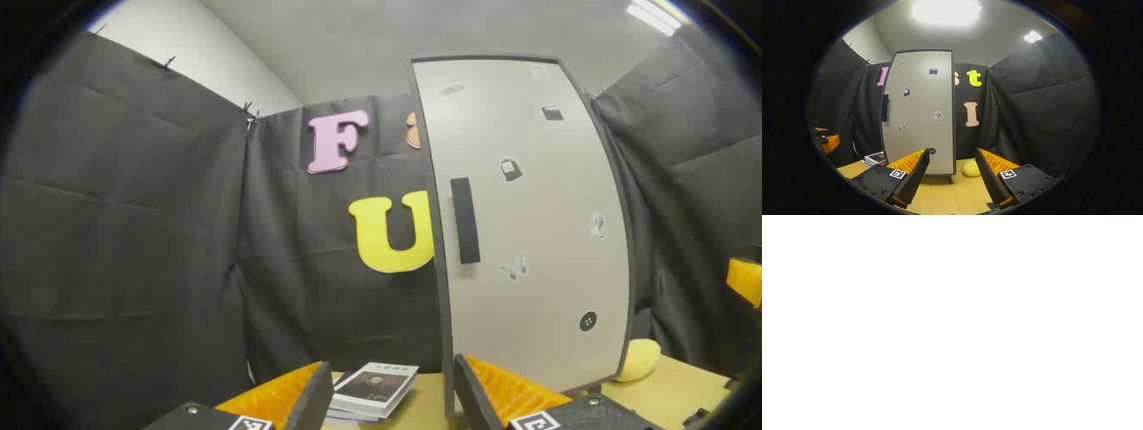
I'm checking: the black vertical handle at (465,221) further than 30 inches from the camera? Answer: no
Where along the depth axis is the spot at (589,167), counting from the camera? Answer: roughly 15 inches
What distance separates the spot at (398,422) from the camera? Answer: roughly 19 inches
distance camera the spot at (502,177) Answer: roughly 16 inches
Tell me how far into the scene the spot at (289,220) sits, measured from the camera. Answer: roughly 43 inches
